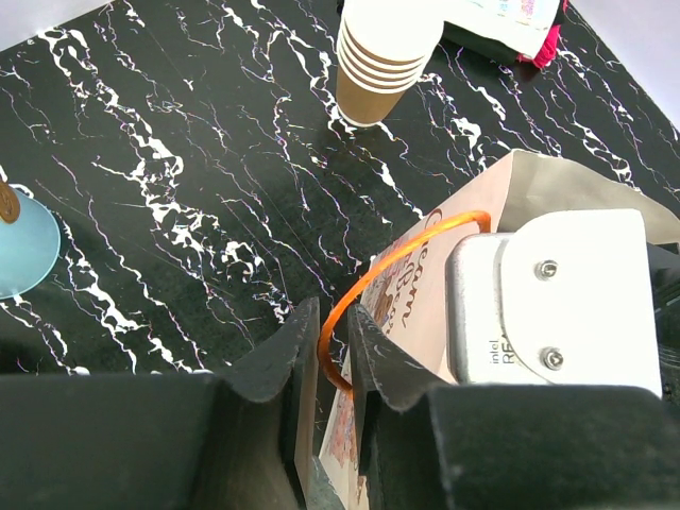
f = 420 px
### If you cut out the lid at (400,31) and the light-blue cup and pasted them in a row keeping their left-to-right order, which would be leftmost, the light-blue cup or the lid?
The light-blue cup.

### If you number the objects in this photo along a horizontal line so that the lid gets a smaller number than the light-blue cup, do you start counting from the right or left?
Right.

